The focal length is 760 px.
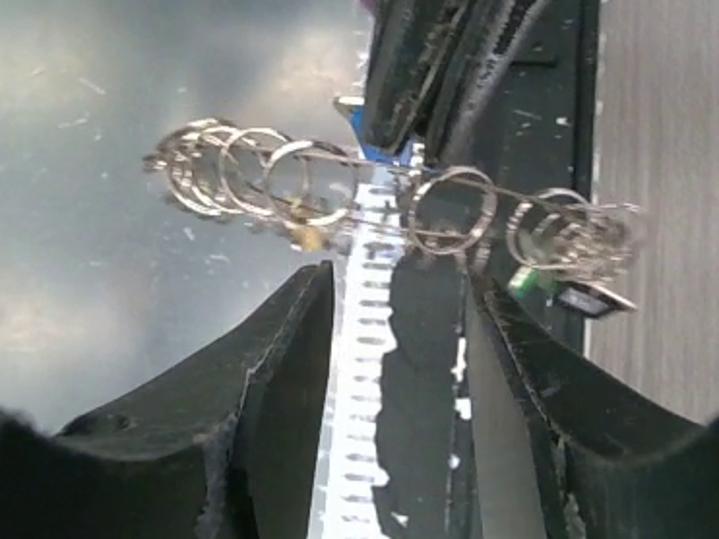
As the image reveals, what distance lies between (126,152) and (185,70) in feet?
0.21

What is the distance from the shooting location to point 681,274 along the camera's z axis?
0.42m

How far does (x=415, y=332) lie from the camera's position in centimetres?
44.3

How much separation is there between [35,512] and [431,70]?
11.4 cm

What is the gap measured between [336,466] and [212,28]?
283mm

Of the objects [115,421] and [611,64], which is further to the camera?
[611,64]

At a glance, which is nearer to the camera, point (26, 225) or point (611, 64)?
point (611, 64)

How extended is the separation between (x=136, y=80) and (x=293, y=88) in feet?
0.34

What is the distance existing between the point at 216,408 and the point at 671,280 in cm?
38.9

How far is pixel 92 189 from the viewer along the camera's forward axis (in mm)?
488

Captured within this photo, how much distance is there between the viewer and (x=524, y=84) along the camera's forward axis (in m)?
0.44

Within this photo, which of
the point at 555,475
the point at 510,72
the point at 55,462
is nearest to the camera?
the point at 55,462

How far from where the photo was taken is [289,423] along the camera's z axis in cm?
10.1

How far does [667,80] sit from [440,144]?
333 millimetres

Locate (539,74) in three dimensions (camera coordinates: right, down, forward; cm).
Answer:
(10.9, -11.7, 44.4)

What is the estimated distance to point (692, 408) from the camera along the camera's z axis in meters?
0.41

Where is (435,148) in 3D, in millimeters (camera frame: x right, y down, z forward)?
(16, -25, 155)

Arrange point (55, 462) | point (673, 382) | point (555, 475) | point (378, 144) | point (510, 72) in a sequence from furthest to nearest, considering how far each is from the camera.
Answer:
point (510, 72), point (673, 382), point (378, 144), point (555, 475), point (55, 462)

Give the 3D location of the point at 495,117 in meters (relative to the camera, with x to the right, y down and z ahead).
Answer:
(0.081, -0.091, 0.444)

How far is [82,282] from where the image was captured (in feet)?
1.59

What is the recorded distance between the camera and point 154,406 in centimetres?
8.3

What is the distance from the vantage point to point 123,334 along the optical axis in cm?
47.5

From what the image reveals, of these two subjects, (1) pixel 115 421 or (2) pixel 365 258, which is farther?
(2) pixel 365 258
